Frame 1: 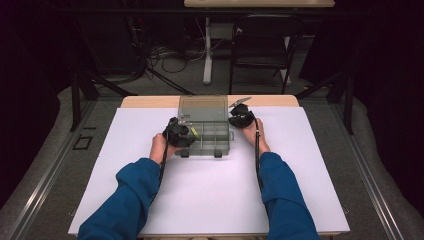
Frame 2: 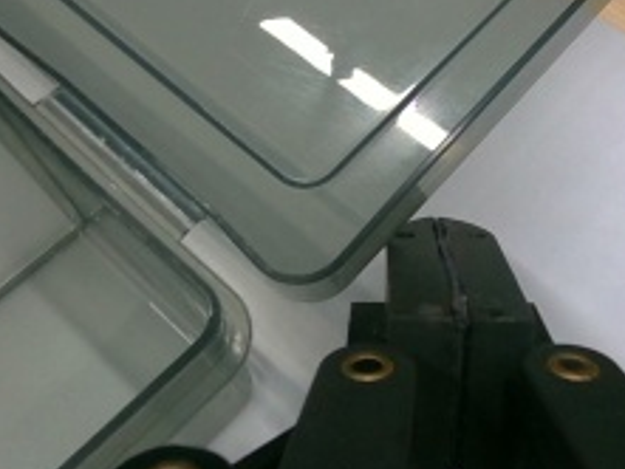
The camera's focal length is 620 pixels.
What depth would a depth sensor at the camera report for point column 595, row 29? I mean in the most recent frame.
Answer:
141mm
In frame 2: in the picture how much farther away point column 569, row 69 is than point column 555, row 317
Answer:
26mm
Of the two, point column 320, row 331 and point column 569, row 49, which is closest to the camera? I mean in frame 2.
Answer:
point column 320, row 331
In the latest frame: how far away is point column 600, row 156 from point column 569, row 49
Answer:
30mm
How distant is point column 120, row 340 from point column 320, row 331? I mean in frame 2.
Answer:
35mm
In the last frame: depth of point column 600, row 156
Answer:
125mm
